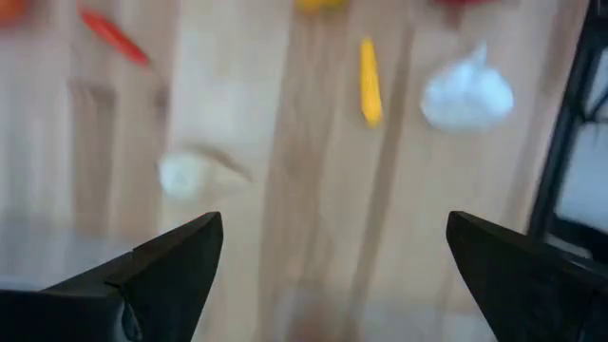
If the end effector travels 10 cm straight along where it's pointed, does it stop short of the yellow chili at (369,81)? Yes
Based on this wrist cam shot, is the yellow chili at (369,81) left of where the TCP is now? No
